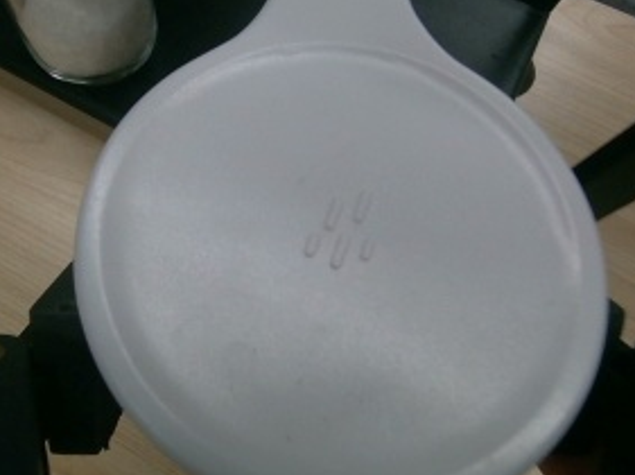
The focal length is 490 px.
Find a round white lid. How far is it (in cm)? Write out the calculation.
Pixel: (342, 286)
Endpoints: (168, 450), (516, 108)
Size in the image = √((516 - 168)² + (450 - 108)²) = 488 px
True size ≈ 7.2 cm
Distance = focal length · true size / size in the image = 490 · 7.2 / 488 = 7.2 cm
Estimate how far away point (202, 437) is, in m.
0.06
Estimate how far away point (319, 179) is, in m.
0.07
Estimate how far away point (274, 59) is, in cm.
8.1
